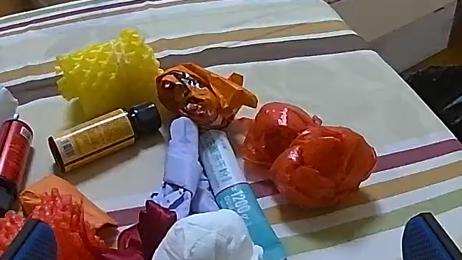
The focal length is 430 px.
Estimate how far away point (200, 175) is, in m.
0.24
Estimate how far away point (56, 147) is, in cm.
23.4
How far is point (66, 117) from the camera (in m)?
0.29
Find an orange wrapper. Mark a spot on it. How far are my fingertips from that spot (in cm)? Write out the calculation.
Where the fingertips would meet: pixel (227, 216), depth ≈ 13.1 cm
Orange wrapper: pixel (189, 90), depth ≈ 25.5 cm
Forward = object depth - fingertip depth = 25.5 - 13.1 = 12.4 cm
Right of the fingertips ≈ -2.3 cm
Down from the fingertips ≈ -4.3 cm
Distance = √(forward² + right² + down²) = √(12.4² + (-2.3)² + (-4.3)²) = 13.3 cm
